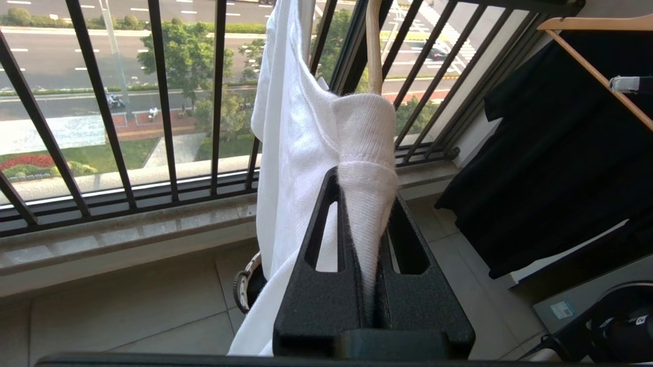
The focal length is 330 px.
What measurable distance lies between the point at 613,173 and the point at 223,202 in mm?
1139

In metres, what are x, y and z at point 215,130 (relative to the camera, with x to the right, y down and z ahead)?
(-0.344, -0.177, 1.020)

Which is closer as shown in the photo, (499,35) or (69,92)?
(69,92)

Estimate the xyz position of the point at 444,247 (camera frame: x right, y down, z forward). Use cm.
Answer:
(62.0, 31.6, 174.4)

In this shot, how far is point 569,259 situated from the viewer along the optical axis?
1.431m

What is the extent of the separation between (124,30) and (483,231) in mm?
1104

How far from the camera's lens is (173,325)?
3.757 ft

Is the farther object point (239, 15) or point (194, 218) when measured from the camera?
point (194, 218)

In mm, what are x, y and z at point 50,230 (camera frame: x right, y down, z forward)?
(-813, 126, 961)

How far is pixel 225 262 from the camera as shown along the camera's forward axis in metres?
1.339

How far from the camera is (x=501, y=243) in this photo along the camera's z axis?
99.6 cm

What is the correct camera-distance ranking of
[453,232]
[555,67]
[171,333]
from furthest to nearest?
[453,232], [171,333], [555,67]

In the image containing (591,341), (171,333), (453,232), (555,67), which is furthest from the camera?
(453,232)

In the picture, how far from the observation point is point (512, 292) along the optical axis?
1.699 meters

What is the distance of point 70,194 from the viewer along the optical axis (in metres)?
0.985

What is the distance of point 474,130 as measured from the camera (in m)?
1.591

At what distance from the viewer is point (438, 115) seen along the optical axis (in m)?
1.431

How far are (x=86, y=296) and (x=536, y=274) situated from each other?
1.882 m

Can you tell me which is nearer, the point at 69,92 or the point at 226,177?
the point at 69,92

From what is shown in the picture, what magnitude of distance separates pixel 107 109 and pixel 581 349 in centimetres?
111.4

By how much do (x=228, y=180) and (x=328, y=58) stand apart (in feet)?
1.816

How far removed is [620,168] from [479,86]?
0.783 m

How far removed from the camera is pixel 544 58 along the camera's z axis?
773 mm
